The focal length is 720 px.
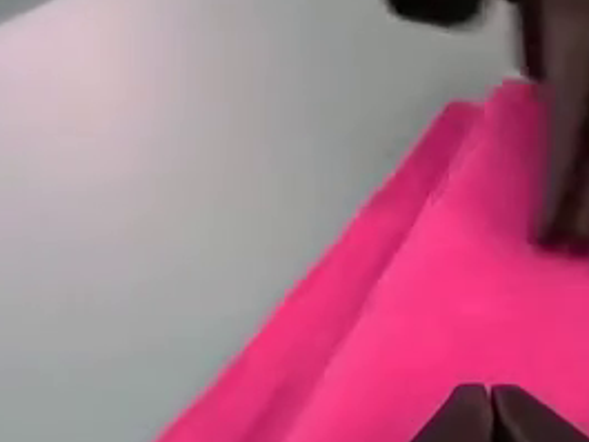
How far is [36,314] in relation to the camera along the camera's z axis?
23.7cm

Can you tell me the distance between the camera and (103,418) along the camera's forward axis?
19.4 cm

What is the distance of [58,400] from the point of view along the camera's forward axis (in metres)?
0.20

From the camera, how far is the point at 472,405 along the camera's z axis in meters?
0.09
